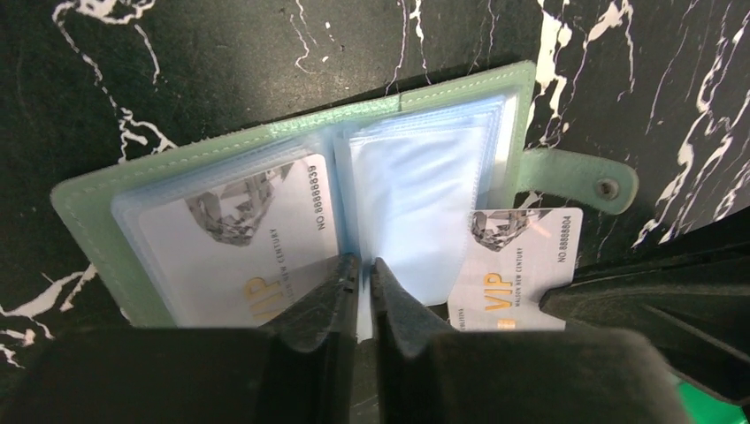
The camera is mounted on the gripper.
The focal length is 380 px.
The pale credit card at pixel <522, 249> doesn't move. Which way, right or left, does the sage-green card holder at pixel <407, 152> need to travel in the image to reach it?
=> right
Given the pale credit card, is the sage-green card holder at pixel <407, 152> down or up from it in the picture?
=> up
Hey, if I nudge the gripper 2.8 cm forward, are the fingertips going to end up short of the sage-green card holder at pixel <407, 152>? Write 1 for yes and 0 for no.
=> 0
